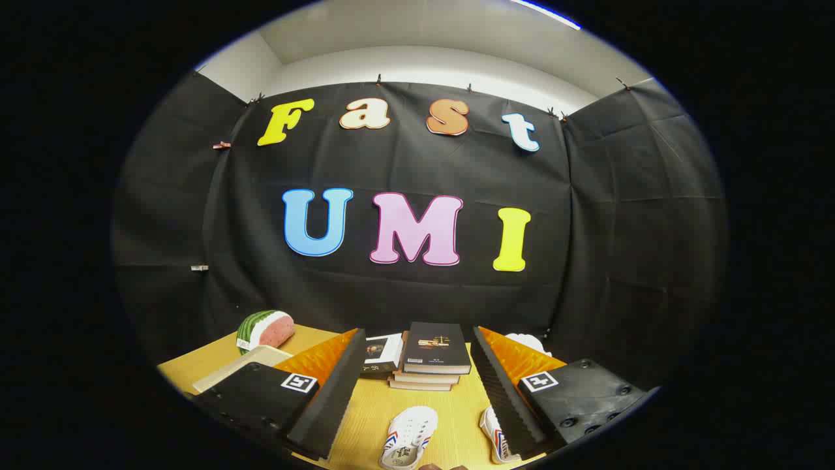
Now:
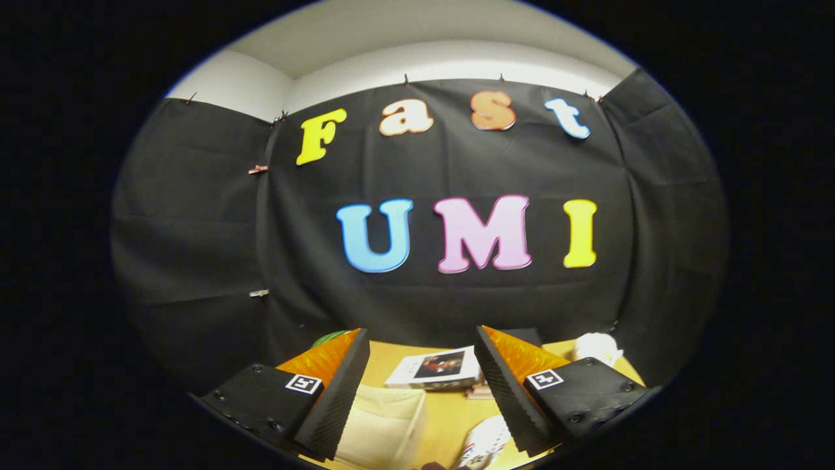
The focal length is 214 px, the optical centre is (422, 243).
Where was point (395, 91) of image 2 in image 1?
[365, 88]
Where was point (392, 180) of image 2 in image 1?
[339, 170]
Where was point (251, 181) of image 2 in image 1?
[213, 156]
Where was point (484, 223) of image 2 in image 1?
[417, 220]
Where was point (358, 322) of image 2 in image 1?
[286, 304]
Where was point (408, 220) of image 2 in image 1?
[347, 209]
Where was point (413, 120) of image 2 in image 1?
[371, 117]
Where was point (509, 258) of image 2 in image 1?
[437, 256]
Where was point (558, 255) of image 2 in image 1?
[488, 258]
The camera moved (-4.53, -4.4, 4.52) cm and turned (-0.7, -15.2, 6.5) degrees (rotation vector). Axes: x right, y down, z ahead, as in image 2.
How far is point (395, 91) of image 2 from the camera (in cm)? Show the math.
Match in image 1: (365, 88)
Lens distortion: too large to triangulate
Depth ~ 85.0 cm
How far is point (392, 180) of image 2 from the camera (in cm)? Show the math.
Match in image 1: (339, 170)
Lens distortion: too large to triangulate
Depth ~ 86.2 cm
